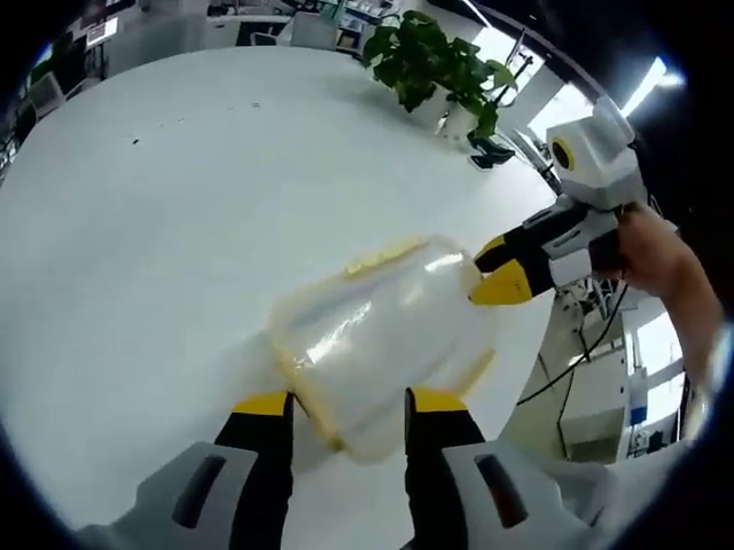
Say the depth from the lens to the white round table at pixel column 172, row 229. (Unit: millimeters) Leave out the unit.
181
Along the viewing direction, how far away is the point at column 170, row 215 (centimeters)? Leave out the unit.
18.5
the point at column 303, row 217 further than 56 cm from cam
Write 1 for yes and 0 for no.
0
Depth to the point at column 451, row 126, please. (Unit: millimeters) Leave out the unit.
482
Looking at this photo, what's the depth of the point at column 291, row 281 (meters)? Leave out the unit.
0.210
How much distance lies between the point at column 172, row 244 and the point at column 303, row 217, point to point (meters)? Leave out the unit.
0.139
